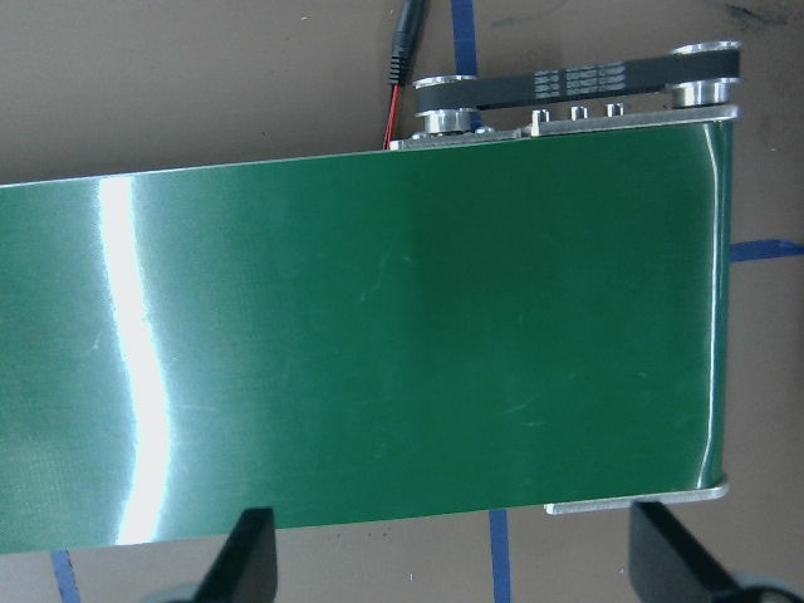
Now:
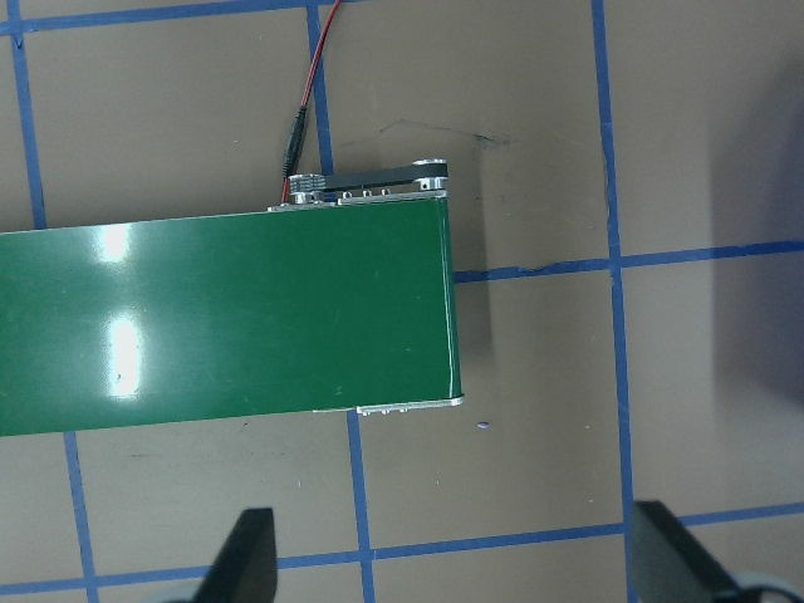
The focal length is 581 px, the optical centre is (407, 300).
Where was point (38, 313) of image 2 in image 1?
out of view
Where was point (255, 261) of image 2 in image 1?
[370, 245]
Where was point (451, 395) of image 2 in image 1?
[706, 477]
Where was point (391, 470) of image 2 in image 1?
[553, 551]
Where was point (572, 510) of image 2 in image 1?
out of view
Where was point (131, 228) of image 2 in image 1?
[133, 182]
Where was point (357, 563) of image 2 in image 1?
out of view
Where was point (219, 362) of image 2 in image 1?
[305, 425]
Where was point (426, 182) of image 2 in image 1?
[696, 90]
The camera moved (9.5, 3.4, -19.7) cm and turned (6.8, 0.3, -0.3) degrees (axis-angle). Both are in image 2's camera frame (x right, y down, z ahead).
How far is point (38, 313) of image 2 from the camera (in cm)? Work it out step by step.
Match in image 1: out of view, so can't triangulate
Depth by eye ≈ 42.3 cm
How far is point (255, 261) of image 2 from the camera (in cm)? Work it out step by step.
Match in image 1: (370, 245)
Lens distortion: small
Corrected for the turn = (370, 245) rotated by (-6.8, -0.3, 0.3) degrees = (367, 314)
Disparity in x = 367 − 255 = 112 px
Pixels from centre = 367 − 407 = -40 px
Depth = (focal length × move right − pixels from centre × move ahead) ÷ disparity = (581 × 9.5 − (-40) × (-19.7)) ÷ 112 = (5519.5 − 788) ÷ 112 = 4731.5 ÷ 112 = 42.2 cm
